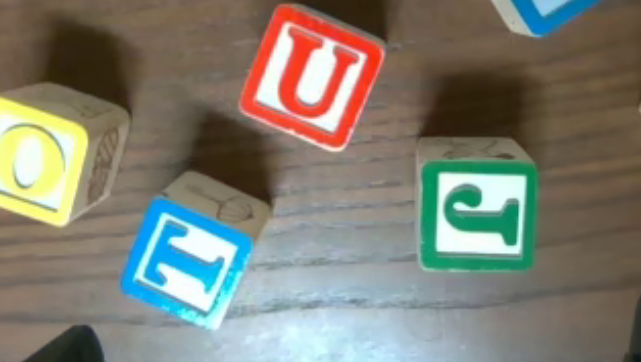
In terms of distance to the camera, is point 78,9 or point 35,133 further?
point 78,9

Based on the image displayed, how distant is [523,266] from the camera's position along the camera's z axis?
175 mm

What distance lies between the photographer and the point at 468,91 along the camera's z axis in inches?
7.64

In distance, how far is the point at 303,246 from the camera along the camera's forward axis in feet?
0.696

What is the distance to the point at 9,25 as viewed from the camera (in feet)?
0.668

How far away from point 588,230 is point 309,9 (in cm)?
10.8

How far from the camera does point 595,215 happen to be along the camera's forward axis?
0.200 m

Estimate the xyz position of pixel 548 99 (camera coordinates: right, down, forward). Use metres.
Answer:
(0.068, -0.024, 0.192)

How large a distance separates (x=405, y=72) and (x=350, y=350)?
3.61 inches

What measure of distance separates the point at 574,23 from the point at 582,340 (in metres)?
0.099

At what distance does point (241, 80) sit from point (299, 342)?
87mm

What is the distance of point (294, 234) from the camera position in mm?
211

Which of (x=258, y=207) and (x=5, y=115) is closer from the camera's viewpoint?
(x=5, y=115)

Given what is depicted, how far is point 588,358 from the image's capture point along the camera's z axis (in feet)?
0.695

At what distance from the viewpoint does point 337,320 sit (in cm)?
21.7

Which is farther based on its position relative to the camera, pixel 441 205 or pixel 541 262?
pixel 541 262

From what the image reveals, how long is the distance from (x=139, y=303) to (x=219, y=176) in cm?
5.2

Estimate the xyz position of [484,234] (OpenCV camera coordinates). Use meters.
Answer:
(0.043, 0.014, 0.174)

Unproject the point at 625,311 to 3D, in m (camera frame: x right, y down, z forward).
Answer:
(0.096, 0.041, 0.207)

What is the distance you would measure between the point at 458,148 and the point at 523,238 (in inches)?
1.19

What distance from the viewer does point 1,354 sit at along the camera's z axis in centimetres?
23.3
